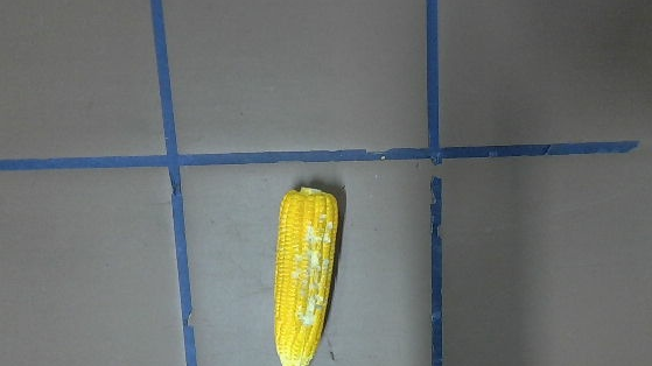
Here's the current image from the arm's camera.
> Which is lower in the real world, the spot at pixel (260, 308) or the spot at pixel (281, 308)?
spot at pixel (260, 308)
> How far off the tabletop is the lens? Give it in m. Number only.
0.50
